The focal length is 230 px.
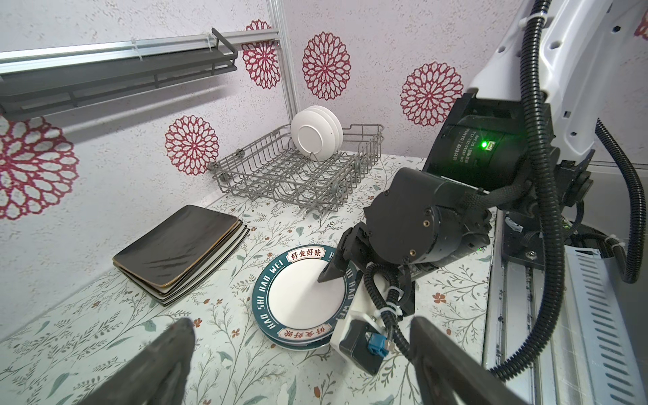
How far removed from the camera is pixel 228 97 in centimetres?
77.7

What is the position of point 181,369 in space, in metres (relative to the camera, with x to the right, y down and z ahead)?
(-0.045, 0.058, 0.084)

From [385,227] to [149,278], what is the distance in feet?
1.445

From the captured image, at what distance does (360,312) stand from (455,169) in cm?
15.9

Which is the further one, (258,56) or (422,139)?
(258,56)

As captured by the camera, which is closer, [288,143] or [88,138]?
[88,138]

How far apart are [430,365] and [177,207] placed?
0.764 m

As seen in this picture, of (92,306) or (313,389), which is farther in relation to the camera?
(92,306)

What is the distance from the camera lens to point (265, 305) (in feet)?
1.219

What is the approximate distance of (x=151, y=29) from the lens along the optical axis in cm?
57.0

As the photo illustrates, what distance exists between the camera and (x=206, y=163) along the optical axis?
75.7cm

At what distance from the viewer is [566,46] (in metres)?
0.166

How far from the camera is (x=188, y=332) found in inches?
3.51

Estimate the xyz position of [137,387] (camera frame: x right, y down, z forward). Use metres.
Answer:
(-0.046, 0.049, 0.063)

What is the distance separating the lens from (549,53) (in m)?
0.169

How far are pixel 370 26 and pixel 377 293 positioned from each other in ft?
2.497

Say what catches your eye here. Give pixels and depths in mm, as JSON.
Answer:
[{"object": "lit green lamp", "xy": [484, 144], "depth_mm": 193}, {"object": "round black cap", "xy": [407, 224], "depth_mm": 169}, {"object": "blue plug", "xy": [376, 343], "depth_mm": 211}, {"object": "ribbed black hose", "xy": [537, 140], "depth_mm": 152}]

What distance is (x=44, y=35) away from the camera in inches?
17.21
